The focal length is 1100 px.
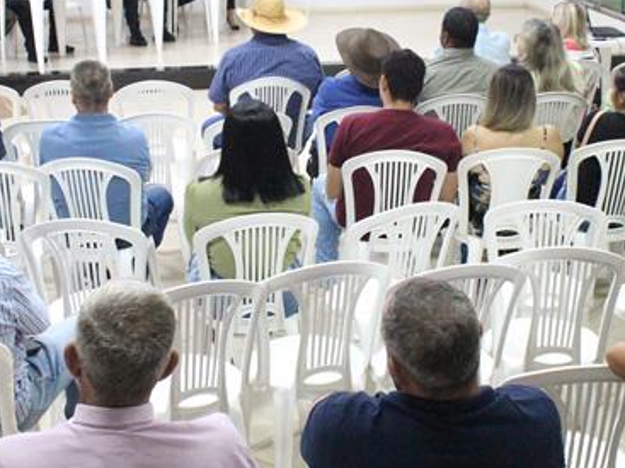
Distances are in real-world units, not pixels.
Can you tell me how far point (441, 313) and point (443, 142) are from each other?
2.22 m

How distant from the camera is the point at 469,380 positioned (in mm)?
1926

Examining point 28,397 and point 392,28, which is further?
point 392,28

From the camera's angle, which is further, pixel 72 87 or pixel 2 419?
pixel 72 87

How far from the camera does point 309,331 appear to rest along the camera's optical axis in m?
2.98

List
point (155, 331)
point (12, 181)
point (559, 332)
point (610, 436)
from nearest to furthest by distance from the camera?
point (155, 331) < point (610, 436) < point (559, 332) < point (12, 181)

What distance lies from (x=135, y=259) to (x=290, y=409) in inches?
26.8

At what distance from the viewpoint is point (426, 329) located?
6.22 ft

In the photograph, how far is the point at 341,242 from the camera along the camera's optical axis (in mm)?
3950

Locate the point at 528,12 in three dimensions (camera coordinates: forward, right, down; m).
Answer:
(12.54, 2.49, -2.54)

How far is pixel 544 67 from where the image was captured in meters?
5.14

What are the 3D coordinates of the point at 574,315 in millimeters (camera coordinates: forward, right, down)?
(3116, 734, 227)

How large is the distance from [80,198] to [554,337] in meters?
1.85

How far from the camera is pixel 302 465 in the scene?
3.36 meters

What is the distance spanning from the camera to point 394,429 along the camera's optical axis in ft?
6.29

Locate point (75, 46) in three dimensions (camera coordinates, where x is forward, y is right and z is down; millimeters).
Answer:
(10575, -2289, -1810)

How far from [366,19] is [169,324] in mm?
10520

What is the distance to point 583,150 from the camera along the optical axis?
160 inches

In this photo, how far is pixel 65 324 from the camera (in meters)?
3.10

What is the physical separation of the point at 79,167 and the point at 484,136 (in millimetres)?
1552

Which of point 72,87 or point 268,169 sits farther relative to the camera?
point 72,87

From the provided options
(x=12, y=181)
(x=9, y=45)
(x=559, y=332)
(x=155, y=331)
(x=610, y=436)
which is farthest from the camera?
(x=9, y=45)

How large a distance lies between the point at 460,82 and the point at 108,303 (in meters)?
3.47
